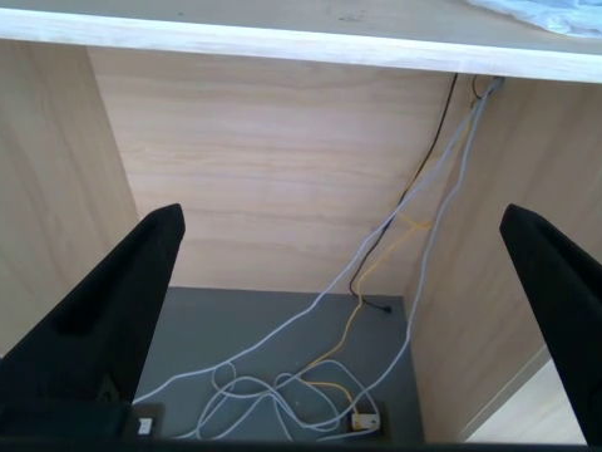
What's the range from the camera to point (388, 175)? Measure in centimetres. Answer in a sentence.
Relative to the camera, point (388, 175) sits at a depth of 96.2 cm.
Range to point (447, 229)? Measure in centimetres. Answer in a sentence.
The distance between the lens and point (447, 229) is 95.5 cm.
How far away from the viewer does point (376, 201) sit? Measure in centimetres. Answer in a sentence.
Point (376, 201) is at a depth of 102.0 cm.
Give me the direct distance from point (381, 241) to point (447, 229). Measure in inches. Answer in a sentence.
The segment joining point (381, 241) and point (447, 229) has a length of 7.8 in.
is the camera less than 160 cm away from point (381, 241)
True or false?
True.
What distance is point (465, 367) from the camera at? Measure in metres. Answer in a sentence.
The camera sees point (465, 367) at a depth of 0.836 m.
